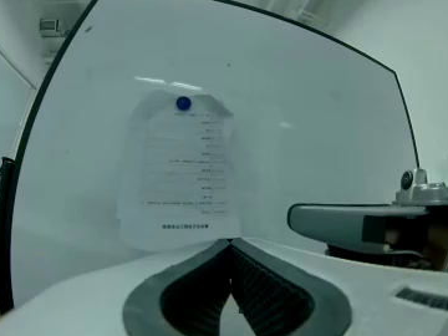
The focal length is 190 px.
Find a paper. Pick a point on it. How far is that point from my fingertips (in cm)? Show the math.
Where the fingertips would meet: pixel (238, 234), depth ≈ 11.0 cm
Paper: pixel (179, 174), depth ≈ 33.5 cm
Forward = object depth − fingertip depth = 33.5 − 11.0 = 22.5 cm
Right of the fingertips ≈ -9.1 cm
Down from the fingertips ≈ -0.5 cm
Total distance = √(forward² + right² + down²) = √(22.5² + (-9.1)² + (-0.5)²) = 24.3 cm
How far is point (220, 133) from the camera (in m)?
0.376
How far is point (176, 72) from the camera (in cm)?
39.0
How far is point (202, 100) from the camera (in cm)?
38.6
